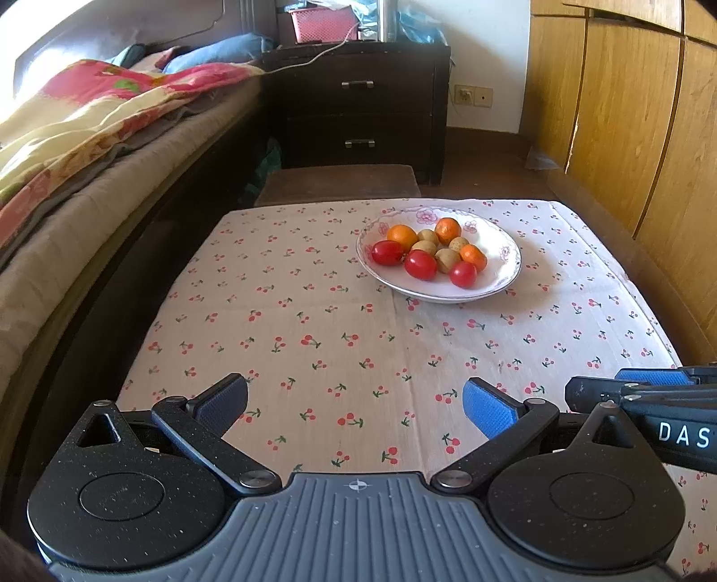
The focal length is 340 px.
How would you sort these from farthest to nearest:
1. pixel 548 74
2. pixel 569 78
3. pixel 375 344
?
1. pixel 548 74
2. pixel 569 78
3. pixel 375 344

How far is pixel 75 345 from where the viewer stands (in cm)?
23.2

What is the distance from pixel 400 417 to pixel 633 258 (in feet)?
2.85

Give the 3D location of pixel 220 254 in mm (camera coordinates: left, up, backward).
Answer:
(181, 64, -416)

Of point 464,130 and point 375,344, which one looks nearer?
point 375,344

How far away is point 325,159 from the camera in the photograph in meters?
1.01

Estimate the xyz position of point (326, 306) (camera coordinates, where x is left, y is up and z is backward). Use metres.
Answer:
(0.032, -0.004, -0.339)

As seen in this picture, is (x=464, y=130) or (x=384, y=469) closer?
(x=384, y=469)

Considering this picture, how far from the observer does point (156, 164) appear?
37.6cm

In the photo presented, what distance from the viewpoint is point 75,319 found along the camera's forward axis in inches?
9.86

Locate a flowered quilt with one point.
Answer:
[90,121]

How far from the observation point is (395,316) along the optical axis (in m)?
0.33

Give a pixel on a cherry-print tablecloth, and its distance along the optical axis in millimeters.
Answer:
(341,323), 324 millimeters

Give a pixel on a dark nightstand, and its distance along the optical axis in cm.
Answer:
(359, 112), 90.7 cm

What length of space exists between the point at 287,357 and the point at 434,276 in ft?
0.59

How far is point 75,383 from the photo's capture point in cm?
22.4

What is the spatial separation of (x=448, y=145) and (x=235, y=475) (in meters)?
1.50

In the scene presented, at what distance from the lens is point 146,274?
1.176ft

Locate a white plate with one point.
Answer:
[502, 278]

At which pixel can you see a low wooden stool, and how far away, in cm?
(336, 184), 56.4 cm

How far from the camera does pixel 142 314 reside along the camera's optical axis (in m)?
0.34

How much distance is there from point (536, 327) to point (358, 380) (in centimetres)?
18.6
